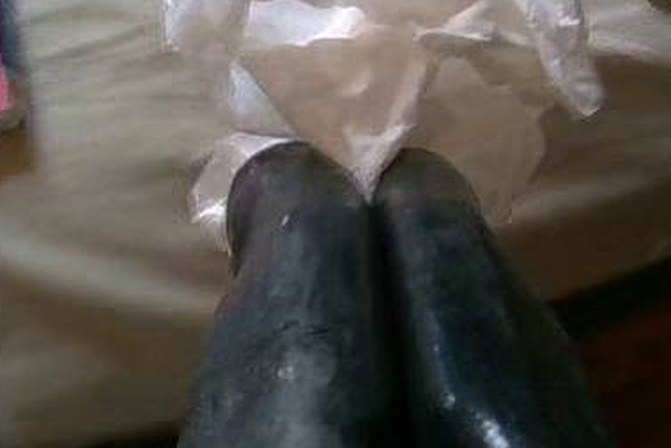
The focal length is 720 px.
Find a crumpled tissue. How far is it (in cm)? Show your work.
Pixel: (397, 43)
Edges: (211, 67), (588, 51)
Size in pixels = √((588 - 211)² + (67 - 51)²) = 377 px
True size ≈ 5.3 cm
Distance from the camera = focal length · true size / size in pixels = 720 · 5.3 / 377 = 10.1 cm
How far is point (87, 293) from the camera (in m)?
0.24
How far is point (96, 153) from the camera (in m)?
0.24
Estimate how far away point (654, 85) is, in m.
0.27
